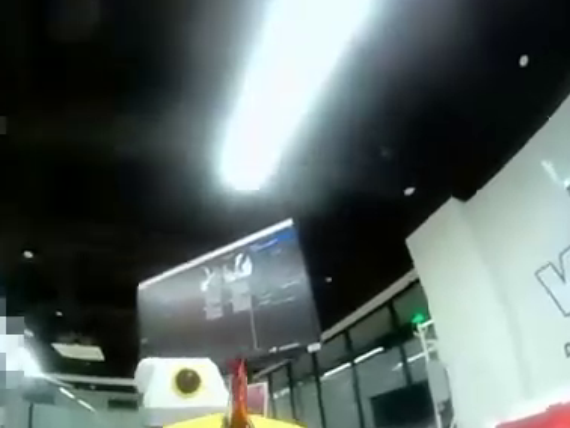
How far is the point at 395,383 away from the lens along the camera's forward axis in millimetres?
3398

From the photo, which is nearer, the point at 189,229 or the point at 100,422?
the point at 189,229

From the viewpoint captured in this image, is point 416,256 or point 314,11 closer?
point 314,11

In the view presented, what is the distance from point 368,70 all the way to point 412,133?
0.631 metres

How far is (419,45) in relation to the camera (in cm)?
170.3

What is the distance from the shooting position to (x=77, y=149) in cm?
185.9

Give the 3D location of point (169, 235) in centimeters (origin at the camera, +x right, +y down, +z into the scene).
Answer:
(-99.6, 17.7, 263.6)

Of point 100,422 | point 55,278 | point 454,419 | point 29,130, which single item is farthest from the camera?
point 100,422

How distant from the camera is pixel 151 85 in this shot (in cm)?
169.9

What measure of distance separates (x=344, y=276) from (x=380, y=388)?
1.629 meters

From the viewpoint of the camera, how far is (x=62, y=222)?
89.02 inches

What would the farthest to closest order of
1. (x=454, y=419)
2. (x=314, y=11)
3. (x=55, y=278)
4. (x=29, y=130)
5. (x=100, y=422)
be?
(x=100, y=422) > (x=55, y=278) > (x=454, y=419) > (x=29, y=130) > (x=314, y=11)

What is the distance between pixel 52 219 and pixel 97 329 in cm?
215.2

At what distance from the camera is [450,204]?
8.778 ft

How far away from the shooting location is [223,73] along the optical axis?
5.714 ft

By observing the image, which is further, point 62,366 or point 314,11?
point 62,366

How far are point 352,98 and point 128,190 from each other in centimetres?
172.7

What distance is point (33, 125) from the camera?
1.610 meters

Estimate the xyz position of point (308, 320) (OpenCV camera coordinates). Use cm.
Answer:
(5.6, 23.5, 68.3)

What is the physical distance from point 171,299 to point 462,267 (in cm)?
244.3

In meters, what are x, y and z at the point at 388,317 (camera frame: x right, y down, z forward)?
(1.381, 1.288, 3.859)

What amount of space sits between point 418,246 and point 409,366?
1.549 meters

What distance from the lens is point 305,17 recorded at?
1346 mm
